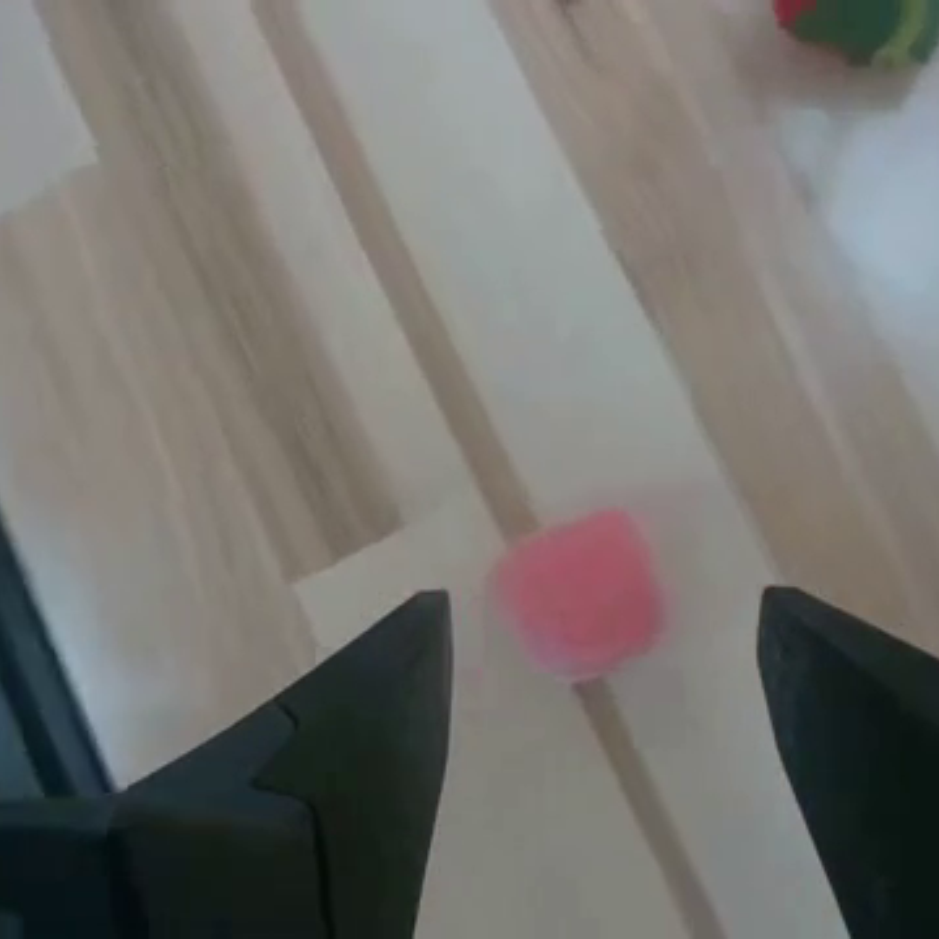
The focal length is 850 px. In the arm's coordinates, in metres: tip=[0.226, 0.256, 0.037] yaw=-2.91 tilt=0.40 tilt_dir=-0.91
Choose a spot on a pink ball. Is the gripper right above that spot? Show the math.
Pink ball: at (580, 590)
Going straight down, the gripper lands at: (627, 581)
Error right in the image: about -0.009 m
Error up in the image: about -0.002 m
Image right, in the arm's axes = (cos(yaw), sin(yaw)) = (cos(-2.91), sin(-2.91)) = (-0.973, -0.230)
Image up, in the arm's axes = (-sin(yaw), cos(yaw)) = (0.230, -0.973)
Move = error right * image right + error up * image up = -0.009 * (-0.973, -0.230) + (-0.002) * (0.230, -0.973) = (0.008, 0.004) m
Goal = tip + move = (0.226, 0.256) + (0.008, 0.004) = (0.234, 0.260) m
Distance to move = sqrt(0.008^2 + 0.004^2) = 0.009 m
Lined up (within 0.02 m)? 0.009 < 0.02, so yes
